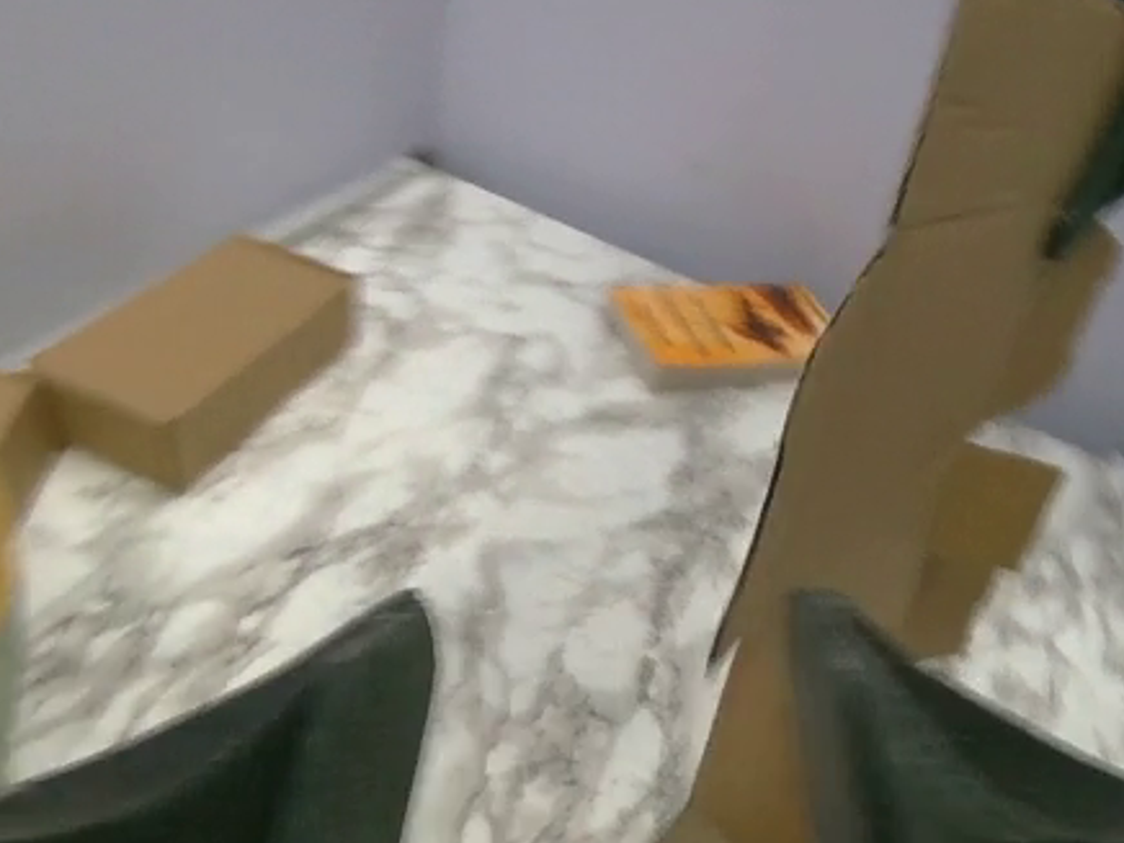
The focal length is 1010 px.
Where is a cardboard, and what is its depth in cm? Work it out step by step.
Position in the image: (176, 375)
Opposite edges: (74, 444), (346, 276)
Size in the image = √((346 − 74)² + (444 − 276)²) = 320 px
Physical size ≈ 19.1 cm
Depth = focal length × physical size ÷ size in the image = 1010 × 19.1 ÷ 320 = 60.3 cm
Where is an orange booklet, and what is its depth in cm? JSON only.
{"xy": [733, 331], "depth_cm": 76.9}
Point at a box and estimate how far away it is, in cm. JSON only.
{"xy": [11, 406], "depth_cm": 51.1}
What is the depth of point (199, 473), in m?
0.57
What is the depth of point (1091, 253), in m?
0.33
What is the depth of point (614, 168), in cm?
88.0
